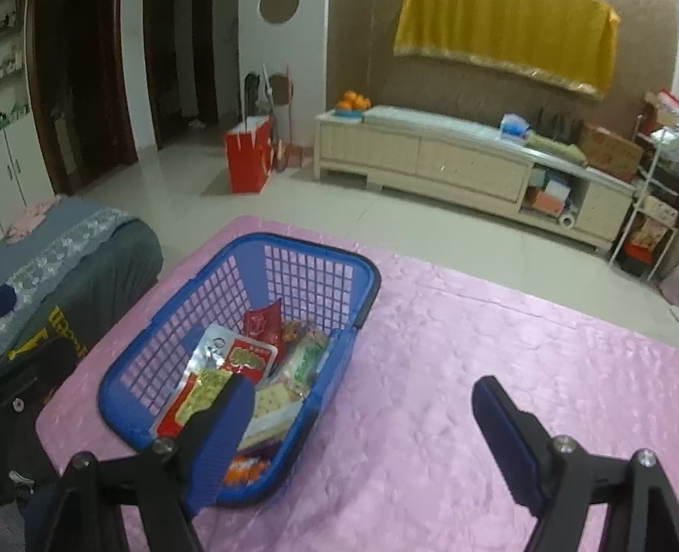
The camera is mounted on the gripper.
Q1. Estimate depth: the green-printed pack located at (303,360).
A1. 0.337m

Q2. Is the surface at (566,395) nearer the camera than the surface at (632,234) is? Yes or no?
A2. yes

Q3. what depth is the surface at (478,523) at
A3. 0.227m

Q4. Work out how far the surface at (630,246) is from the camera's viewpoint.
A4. 1.152m

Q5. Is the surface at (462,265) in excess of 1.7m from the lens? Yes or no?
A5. no

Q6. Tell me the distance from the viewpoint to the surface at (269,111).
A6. 1.909m

